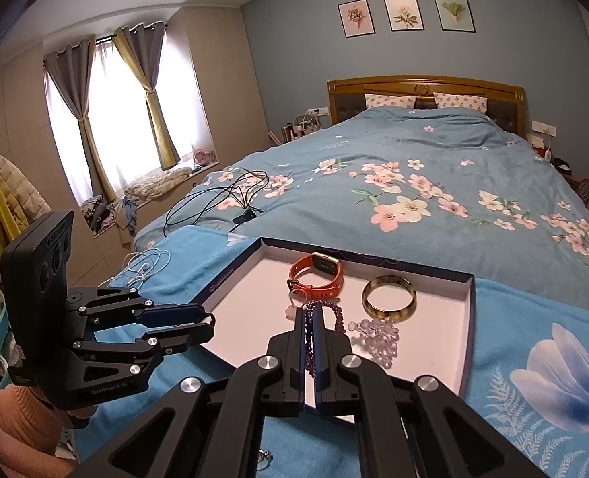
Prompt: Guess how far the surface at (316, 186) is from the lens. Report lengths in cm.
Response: That's 67 centimetres.

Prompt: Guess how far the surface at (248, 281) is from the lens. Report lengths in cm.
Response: That's 34 centimetres.

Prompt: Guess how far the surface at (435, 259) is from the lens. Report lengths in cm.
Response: That's 40 centimetres.

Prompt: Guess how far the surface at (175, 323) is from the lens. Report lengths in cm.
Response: That's 18 centimetres.

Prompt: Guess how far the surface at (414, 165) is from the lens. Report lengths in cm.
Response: That's 77 centimetres.

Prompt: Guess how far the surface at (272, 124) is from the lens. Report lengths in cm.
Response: That's 280 centimetres.

